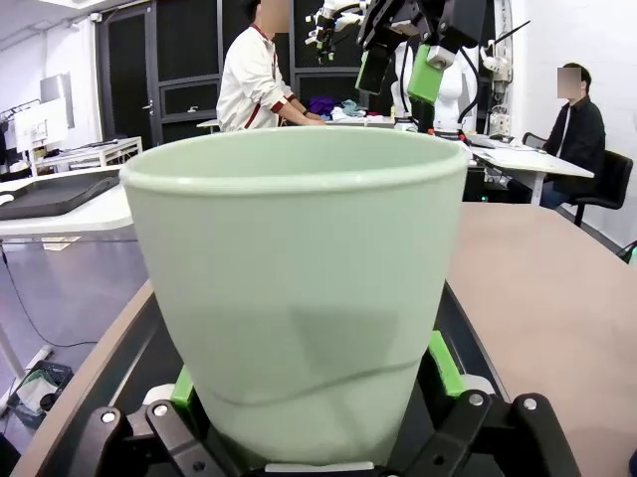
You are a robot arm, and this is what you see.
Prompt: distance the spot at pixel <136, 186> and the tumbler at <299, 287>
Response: 0.04 meters

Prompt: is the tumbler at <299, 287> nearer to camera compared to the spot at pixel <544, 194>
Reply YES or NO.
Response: YES

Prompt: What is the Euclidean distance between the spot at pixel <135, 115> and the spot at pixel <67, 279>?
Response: 2.72 meters

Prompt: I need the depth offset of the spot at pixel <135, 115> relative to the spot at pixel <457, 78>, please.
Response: 2.68 meters

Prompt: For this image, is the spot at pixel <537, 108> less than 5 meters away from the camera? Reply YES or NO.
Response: YES

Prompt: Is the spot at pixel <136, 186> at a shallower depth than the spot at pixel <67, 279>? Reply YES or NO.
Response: YES

